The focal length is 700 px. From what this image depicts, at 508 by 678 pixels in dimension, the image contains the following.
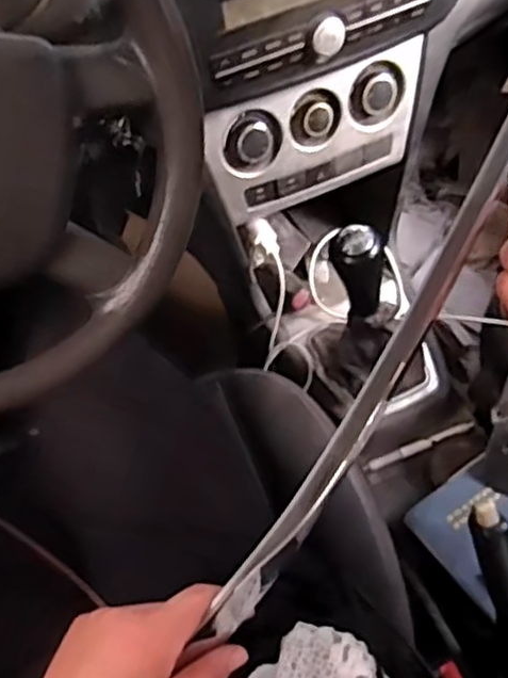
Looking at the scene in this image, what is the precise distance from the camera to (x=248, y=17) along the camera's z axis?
0.61 m

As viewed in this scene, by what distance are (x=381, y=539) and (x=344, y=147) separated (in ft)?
1.31

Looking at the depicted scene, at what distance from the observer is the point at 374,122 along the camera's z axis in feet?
2.48

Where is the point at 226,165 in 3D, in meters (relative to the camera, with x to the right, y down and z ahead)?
(-0.030, -0.167, 0.719)

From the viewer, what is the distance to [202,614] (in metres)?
0.36

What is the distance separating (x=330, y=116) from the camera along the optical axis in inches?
28.54

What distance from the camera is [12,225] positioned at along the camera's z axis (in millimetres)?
455

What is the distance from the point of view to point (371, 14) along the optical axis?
646 mm

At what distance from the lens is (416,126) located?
2.526ft

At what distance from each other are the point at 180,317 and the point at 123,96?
467 millimetres

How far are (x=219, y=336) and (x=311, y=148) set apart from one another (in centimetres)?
28.0

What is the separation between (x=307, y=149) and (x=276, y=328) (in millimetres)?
197

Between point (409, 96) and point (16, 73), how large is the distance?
17.59 inches

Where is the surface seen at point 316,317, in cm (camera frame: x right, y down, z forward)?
(7.0, -2.0, 82.8)

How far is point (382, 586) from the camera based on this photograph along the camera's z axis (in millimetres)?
635

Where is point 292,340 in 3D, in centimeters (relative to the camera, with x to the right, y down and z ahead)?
(4.2, 0.7, 82.3)

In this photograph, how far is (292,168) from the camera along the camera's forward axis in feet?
2.45
